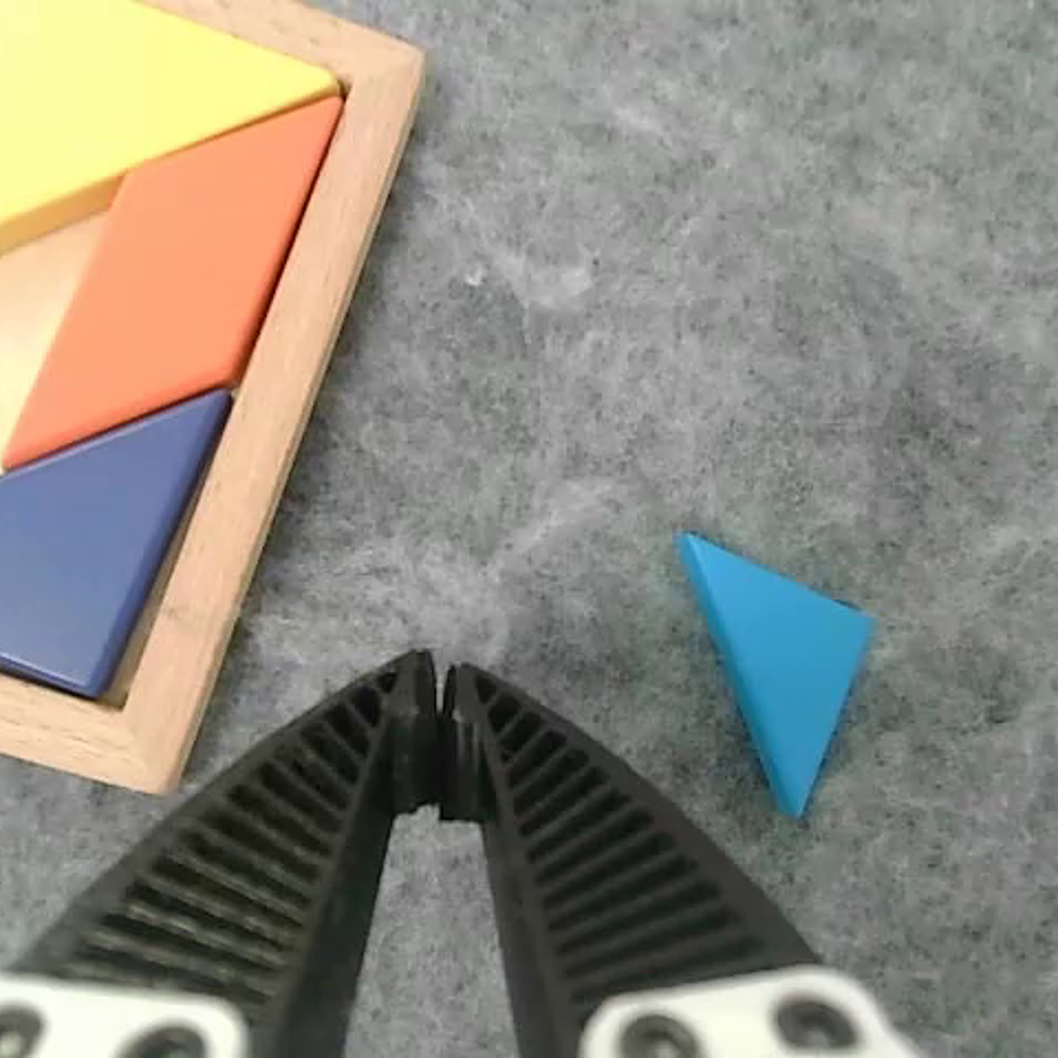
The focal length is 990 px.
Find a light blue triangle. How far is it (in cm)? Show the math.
Pixel: (783, 653)
Opposite edges: (730, 680), (874, 625)
Size in the image = √((874 - 730)² + (680 - 625)²) = 154 px
Real size ≈ 2.5 cm
Depth = focal length · real size / size in the image = 990 · 2.5 / 154 = 16.1 cm
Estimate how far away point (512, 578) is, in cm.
16.1
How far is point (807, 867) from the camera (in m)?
0.162
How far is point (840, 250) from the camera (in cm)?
17.5
